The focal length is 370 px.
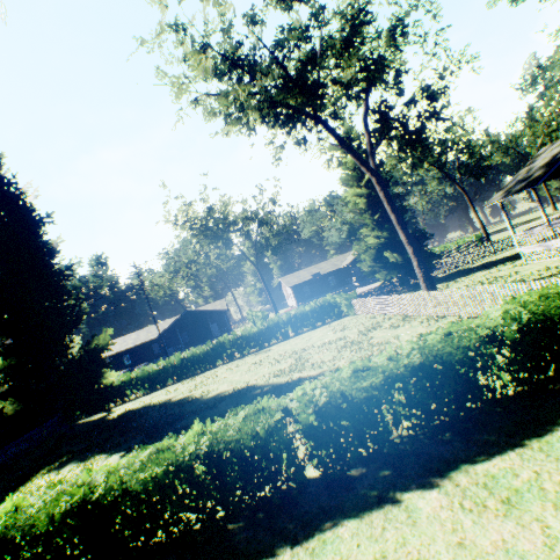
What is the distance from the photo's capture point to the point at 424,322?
18.6 m

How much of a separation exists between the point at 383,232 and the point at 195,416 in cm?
2367

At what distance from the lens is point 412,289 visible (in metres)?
34.4

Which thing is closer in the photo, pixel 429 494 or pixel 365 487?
pixel 429 494

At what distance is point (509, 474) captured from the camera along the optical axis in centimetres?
598

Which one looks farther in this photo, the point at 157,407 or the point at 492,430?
the point at 157,407

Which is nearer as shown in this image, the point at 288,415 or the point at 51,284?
the point at 288,415

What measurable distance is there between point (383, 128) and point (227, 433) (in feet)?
63.6

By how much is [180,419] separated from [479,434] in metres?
13.5

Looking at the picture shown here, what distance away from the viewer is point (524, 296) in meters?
8.96

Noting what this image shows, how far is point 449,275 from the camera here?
34.5 meters

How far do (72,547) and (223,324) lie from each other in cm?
5549

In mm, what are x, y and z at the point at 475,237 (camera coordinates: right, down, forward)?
(27532, -6103, 54468)

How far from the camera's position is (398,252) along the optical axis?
113 feet

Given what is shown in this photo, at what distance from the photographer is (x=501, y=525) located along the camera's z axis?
5.07 meters

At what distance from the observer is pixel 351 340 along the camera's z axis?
20.5m

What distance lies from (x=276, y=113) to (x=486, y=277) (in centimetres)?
1740

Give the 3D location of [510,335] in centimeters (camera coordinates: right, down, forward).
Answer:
(465, 113, 788)

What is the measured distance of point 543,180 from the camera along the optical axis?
2095 centimetres

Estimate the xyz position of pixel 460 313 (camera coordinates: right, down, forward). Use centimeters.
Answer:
(775, 145, 1661)

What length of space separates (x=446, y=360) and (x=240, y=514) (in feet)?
16.3

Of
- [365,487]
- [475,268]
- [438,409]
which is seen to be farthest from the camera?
[475,268]

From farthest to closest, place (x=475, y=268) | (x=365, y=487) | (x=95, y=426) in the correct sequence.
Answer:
(x=475, y=268)
(x=95, y=426)
(x=365, y=487)
